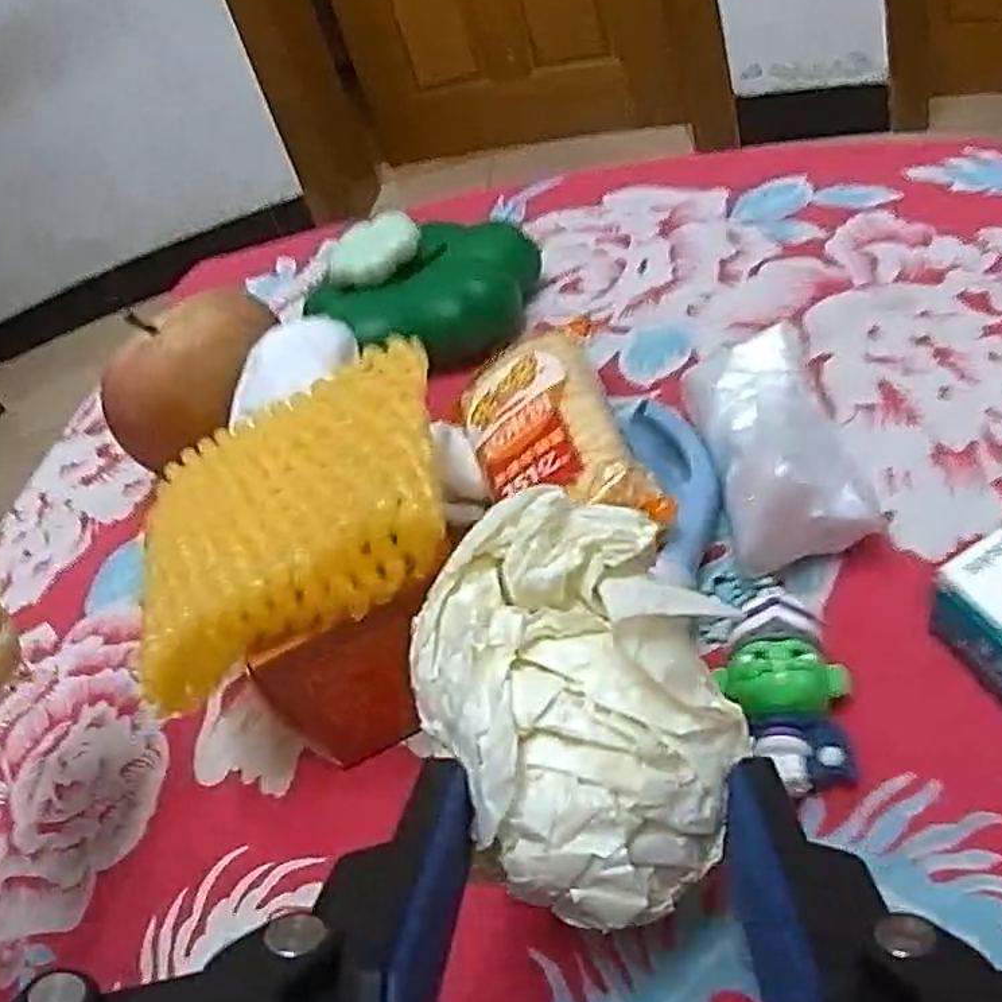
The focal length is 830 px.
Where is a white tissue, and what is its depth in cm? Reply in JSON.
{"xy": [558, 672], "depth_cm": 11.5}
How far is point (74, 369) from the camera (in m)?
1.714
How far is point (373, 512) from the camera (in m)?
0.151
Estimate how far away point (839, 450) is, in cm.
19.6
